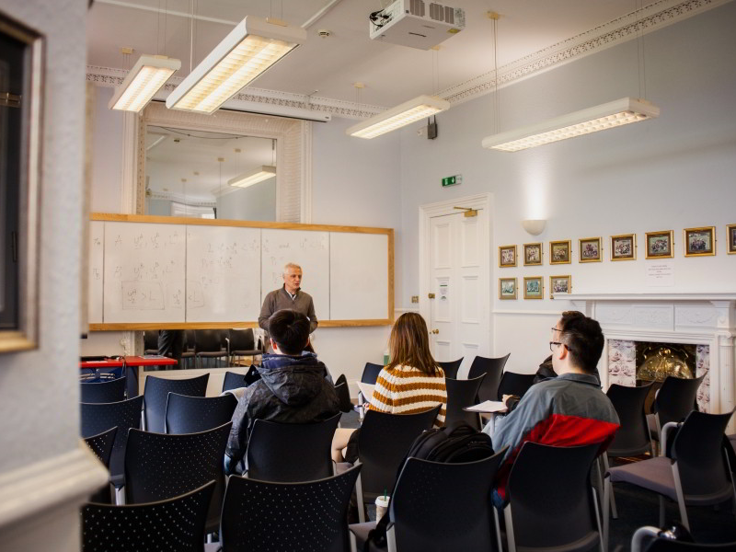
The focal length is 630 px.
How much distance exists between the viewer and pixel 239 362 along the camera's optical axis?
7.65m

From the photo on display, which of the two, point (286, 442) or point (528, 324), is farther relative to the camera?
point (528, 324)

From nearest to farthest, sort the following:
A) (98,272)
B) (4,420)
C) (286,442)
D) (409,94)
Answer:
(4,420)
(286,442)
(98,272)
(409,94)

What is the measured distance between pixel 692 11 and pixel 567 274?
100 inches

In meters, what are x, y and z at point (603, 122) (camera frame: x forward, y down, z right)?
(5.05, -1.22, 1.88)

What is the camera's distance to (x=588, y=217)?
622cm

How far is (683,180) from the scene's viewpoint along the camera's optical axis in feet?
17.9

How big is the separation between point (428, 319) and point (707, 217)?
12.0 feet

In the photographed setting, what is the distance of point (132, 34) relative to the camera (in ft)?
19.5

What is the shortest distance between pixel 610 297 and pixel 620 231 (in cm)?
67

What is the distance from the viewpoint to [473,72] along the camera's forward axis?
7.14 m

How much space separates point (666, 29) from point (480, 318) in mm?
3454

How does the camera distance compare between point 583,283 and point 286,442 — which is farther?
point 583,283

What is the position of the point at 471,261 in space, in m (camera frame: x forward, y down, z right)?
(7.55, -0.17, 1.24)

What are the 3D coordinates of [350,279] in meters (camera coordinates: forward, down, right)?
(8.03, 0.04, -0.23)

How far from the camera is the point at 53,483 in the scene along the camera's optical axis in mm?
853

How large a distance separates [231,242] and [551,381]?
5.32m

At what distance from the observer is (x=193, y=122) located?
747cm

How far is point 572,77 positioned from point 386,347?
396cm

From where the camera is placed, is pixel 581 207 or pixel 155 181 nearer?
pixel 581 207

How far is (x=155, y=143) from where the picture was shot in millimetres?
7481

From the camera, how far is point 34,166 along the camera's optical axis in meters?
0.86

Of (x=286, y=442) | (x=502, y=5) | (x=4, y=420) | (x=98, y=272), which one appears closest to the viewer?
(x=4, y=420)
